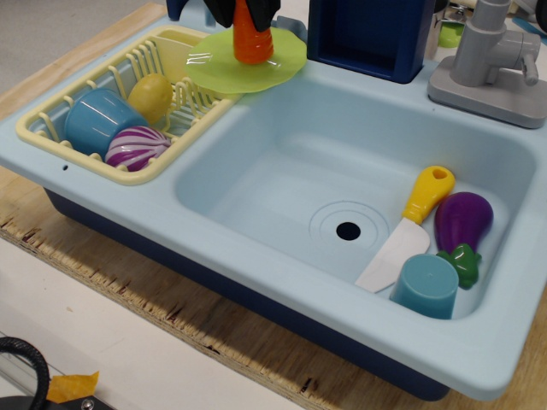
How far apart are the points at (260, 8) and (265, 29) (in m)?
0.020
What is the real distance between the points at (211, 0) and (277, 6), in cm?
4.9
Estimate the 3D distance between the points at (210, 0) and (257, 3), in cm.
3.8
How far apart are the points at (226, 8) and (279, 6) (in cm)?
3.9
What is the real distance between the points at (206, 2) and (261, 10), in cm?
4.4
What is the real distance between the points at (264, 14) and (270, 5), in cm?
2.0
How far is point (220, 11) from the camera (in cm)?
38.2
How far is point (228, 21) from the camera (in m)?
0.397
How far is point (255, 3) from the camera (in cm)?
35.8
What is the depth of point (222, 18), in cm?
38.8
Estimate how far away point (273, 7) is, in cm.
38.6
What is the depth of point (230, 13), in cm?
39.6
